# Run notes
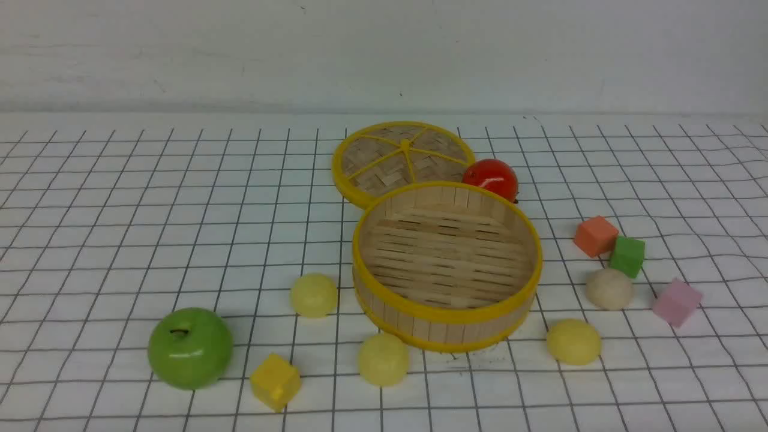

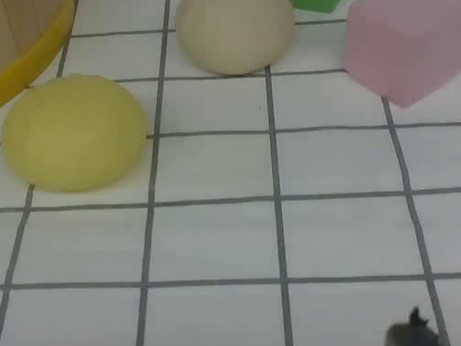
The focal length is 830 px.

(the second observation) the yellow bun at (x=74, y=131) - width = 5.8 cm
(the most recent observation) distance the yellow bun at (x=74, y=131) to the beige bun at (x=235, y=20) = 9.5 cm
